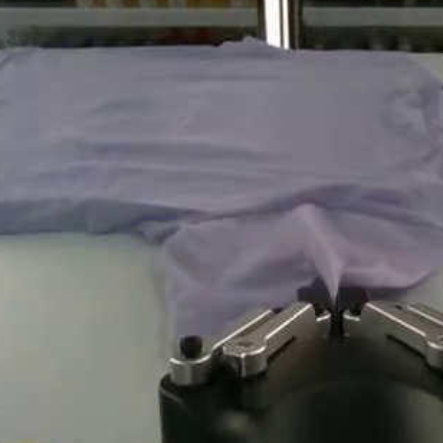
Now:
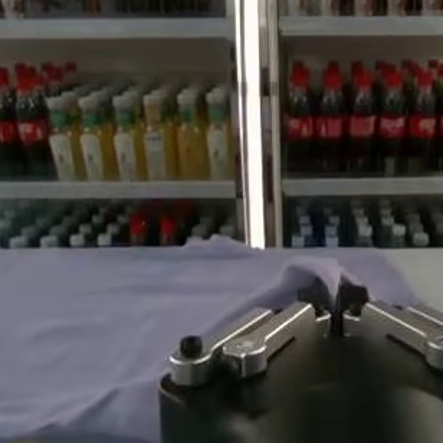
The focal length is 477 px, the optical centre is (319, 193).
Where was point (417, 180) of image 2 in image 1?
[440, 11]
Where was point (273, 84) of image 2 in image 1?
out of view
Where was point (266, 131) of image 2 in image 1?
out of view
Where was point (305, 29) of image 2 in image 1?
out of view
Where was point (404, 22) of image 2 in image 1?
out of view
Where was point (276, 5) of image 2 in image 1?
out of view
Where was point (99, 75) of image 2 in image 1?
out of view
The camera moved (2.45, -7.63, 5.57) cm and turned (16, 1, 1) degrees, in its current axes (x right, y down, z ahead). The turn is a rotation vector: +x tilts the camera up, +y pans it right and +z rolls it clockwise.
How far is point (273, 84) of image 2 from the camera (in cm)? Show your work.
Same point in image 1: out of view, so can't triangulate
Depth by eye ≈ 103.8 cm
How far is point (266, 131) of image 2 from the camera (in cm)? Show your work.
Same point in image 1: out of view, so can't triangulate
Depth by eye ≈ 103.4 cm
